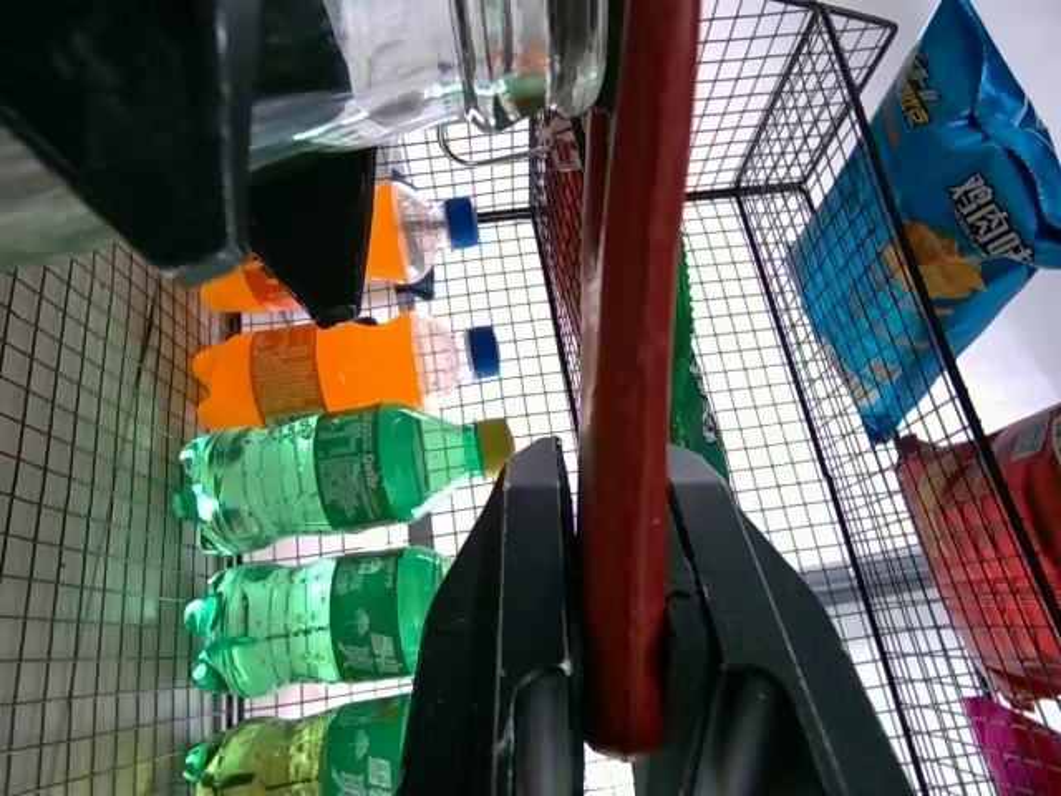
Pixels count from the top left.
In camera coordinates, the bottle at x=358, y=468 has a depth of 31 cm.
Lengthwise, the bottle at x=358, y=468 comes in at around 17 cm.
